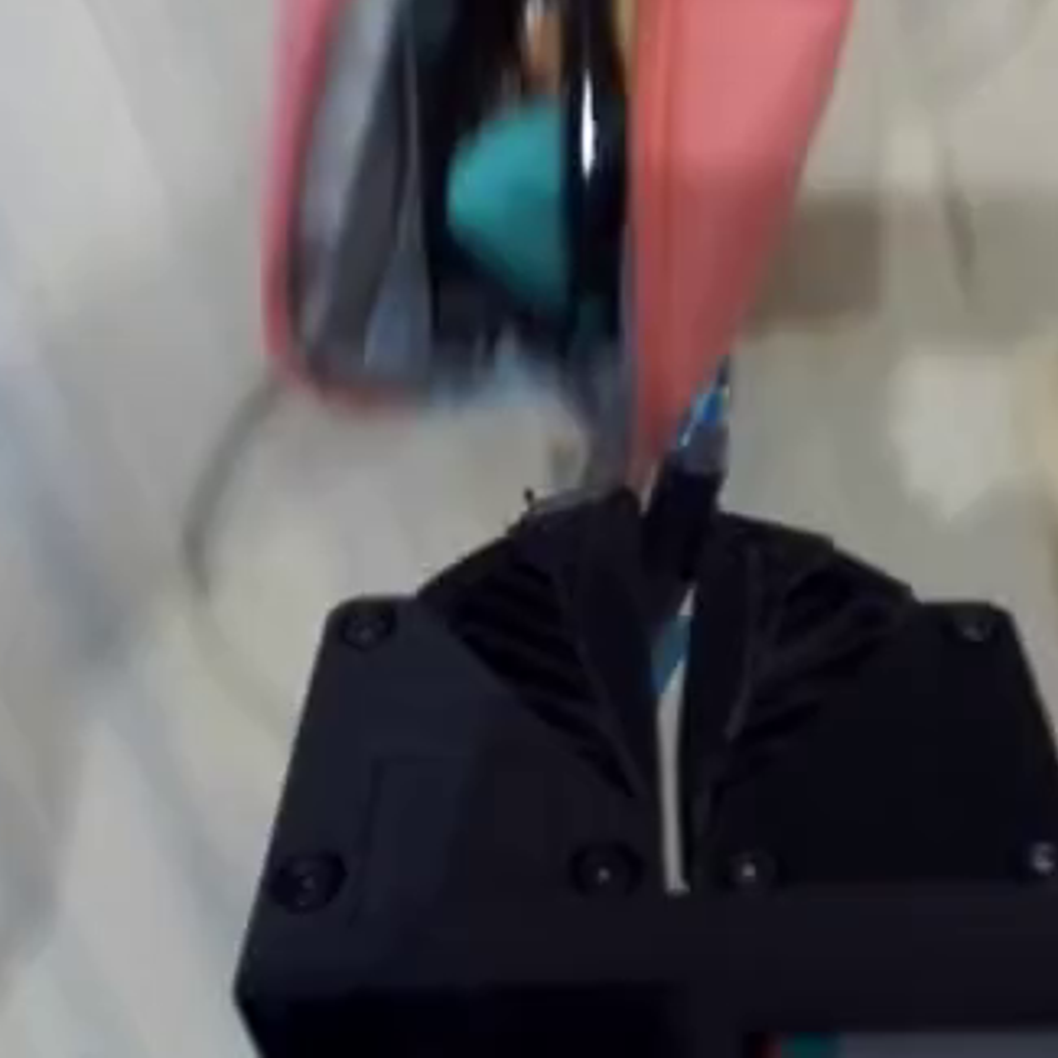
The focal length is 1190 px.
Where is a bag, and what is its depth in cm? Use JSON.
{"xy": [561, 43], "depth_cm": 24.7}
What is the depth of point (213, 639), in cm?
31.5
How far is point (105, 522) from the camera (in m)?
0.307
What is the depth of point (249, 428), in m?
0.302
